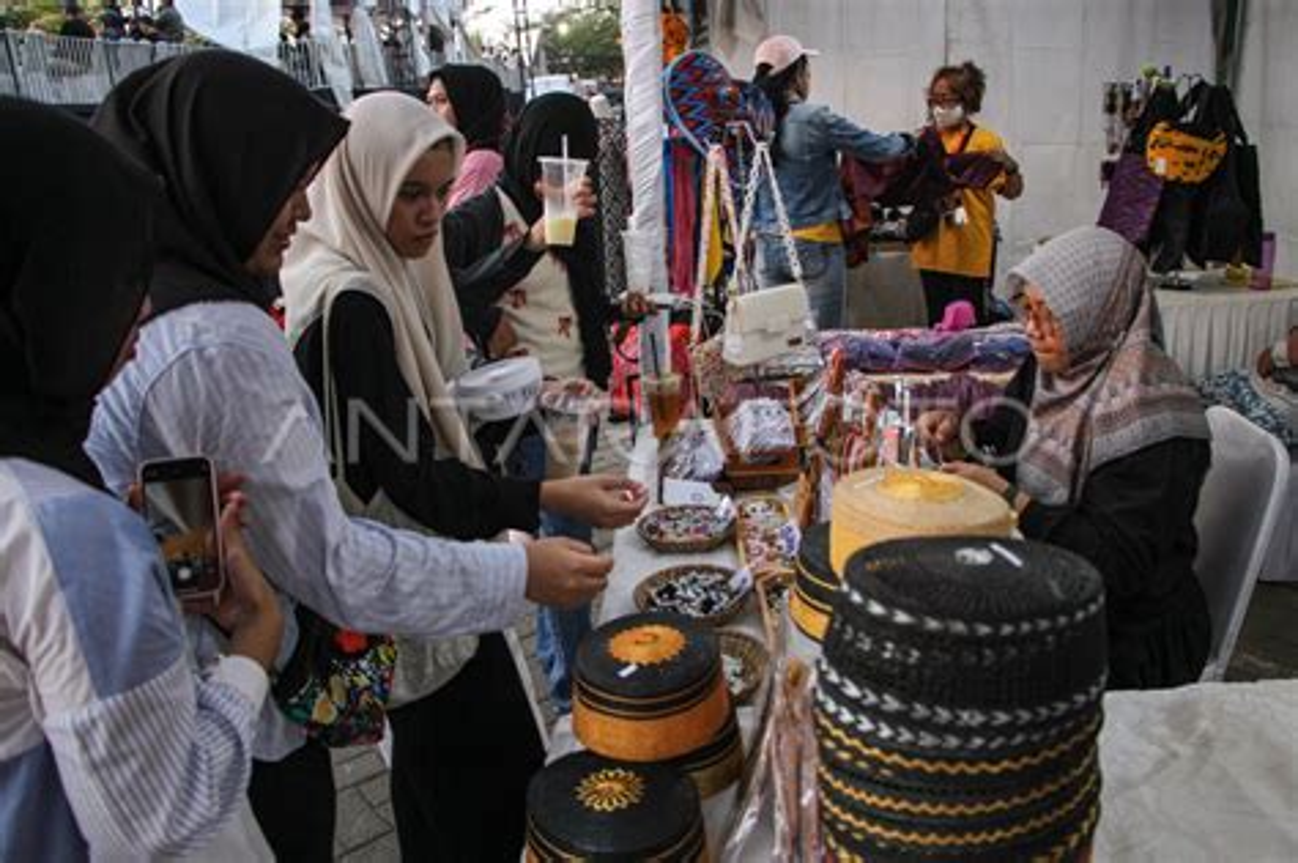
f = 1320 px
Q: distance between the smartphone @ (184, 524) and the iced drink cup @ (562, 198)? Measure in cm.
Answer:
144 cm
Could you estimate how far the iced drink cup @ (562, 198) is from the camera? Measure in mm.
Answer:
2563 mm
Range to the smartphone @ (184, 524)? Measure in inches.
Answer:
49 in
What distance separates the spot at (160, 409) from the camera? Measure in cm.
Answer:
133 cm
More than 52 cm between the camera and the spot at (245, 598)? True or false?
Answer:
true
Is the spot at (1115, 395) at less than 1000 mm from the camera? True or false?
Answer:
false
